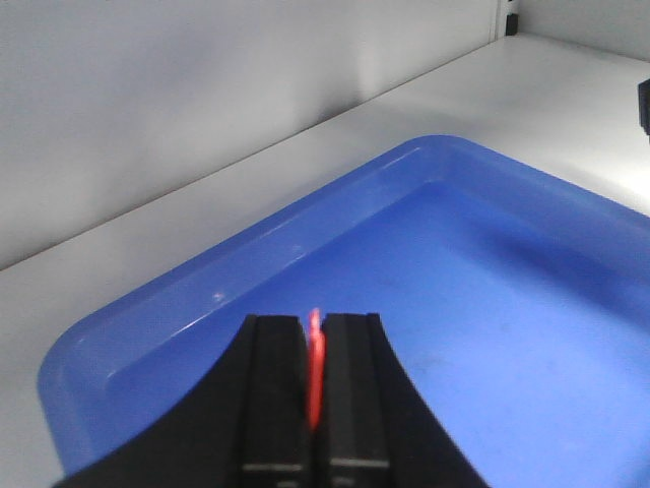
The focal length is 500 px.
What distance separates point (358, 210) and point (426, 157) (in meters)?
0.07

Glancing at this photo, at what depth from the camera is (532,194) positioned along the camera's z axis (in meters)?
0.33

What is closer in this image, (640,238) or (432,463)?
(432,463)

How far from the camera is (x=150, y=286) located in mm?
305

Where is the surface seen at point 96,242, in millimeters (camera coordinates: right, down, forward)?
(-174, 17, 406)

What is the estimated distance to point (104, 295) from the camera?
35.4 cm

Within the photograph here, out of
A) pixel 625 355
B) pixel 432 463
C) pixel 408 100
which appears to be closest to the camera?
pixel 432 463

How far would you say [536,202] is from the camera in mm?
331

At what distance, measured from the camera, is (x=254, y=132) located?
480 millimetres

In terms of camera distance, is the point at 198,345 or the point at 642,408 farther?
the point at 198,345

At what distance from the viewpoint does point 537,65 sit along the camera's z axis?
21.40 inches

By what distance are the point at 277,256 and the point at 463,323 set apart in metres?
0.13

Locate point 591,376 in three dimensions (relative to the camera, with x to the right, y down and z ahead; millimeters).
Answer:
(138, 77, 250)

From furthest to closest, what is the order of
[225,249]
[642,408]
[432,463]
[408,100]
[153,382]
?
[408,100]
[225,249]
[153,382]
[642,408]
[432,463]

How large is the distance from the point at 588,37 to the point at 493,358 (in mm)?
443

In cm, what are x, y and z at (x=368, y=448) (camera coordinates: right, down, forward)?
(0.8, 3.4, 7.4)

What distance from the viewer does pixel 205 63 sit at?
0.42 metres

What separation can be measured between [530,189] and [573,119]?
0.531 feet

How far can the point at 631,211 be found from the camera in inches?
11.63

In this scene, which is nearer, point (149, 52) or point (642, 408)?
point (642, 408)

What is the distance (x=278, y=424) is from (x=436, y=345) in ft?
0.70

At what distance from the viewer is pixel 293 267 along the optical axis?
1.115 ft
